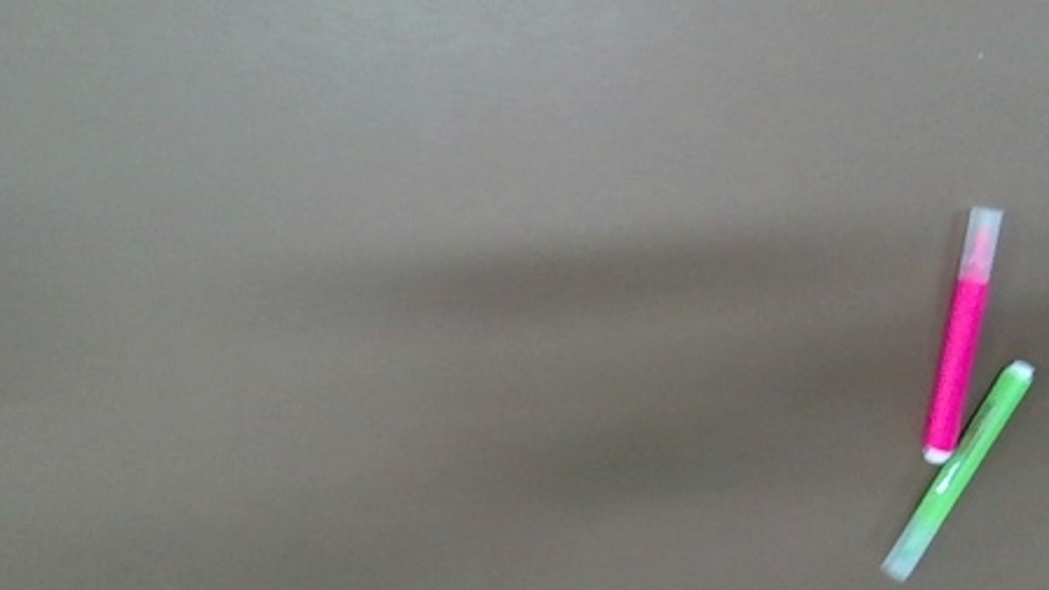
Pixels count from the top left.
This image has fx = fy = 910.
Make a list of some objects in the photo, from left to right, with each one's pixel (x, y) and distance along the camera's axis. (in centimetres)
pink marker: [970, 293]; 44.7 cm
green marker: [1008, 392]; 46.0 cm

